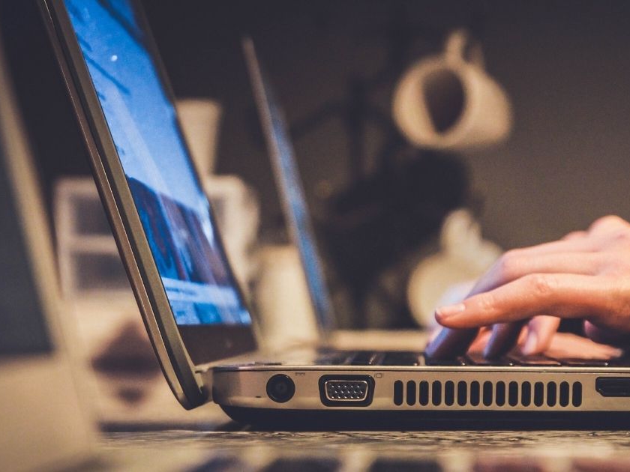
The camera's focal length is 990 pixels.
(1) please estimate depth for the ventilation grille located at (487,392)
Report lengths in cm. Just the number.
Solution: 30.4
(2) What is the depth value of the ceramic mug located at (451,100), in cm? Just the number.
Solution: 94.7
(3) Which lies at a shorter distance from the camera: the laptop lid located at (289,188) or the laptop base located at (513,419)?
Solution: laptop base
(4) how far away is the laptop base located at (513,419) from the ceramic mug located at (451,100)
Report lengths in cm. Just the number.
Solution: 66.7
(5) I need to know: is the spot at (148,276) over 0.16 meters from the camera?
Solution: yes
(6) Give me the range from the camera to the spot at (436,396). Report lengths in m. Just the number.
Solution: 0.303
